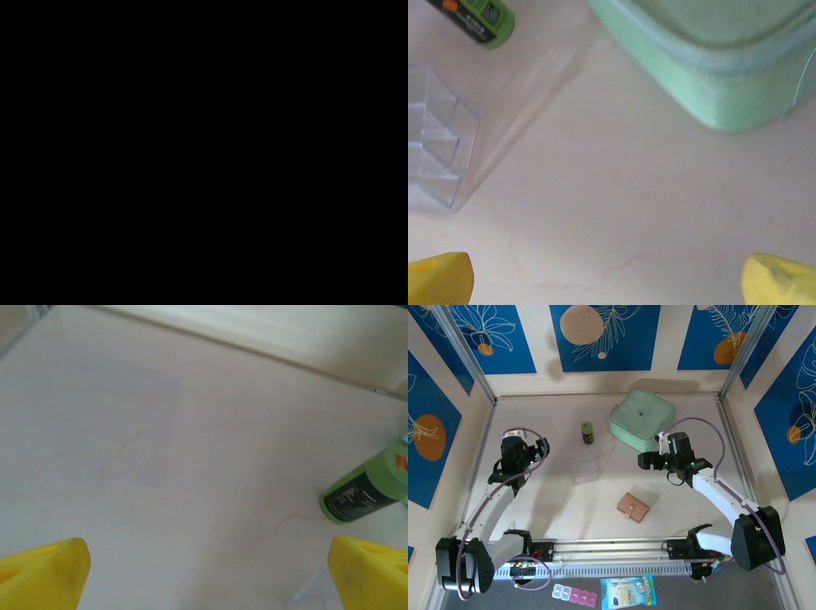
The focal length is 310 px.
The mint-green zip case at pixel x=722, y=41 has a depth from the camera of 14.0 cm.
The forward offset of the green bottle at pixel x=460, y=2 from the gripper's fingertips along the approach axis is 23.6 cm.
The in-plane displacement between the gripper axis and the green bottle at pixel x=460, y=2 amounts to 13.2 cm left and 7.5 cm up.
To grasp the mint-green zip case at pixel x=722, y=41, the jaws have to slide right.
